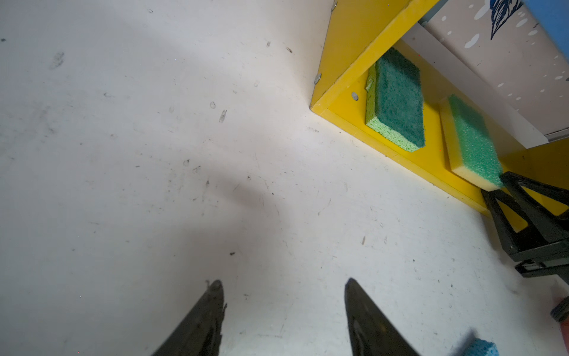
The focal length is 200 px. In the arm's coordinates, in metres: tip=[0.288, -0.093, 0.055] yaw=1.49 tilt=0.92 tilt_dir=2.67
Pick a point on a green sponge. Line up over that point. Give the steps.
Green sponge: at (394, 109)
Where the gripper would land: (253, 277)
Offset right in the image ≈ 0.132 m
Offset up in the image ≈ 0.144 m
Image right, in the arm's axes = (cos(yaw), sin(yaw)) = (cos(1.49), sin(1.49)) = (0.081, 0.997)
Image up, in the arm's axes = (-sin(yaw), cos(yaw)) = (-0.997, 0.081)
Move = offset right * image right + offset up * image up = 0.132 * (0.081, 0.997) + 0.144 * (-0.997, 0.081) = (-0.133, 0.143) m
Target = tip + move = (0.288, -0.093) + (-0.133, 0.143) = (0.155, 0.050) m
Length of the move = sqrt((-0.133)^2 + 0.143^2) = 0.195 m
Lined up before moving (within 0.02 m)? 0.195 >= 0.02, so no
